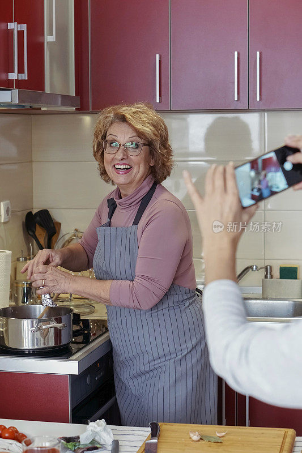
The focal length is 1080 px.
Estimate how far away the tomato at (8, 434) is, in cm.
299.1
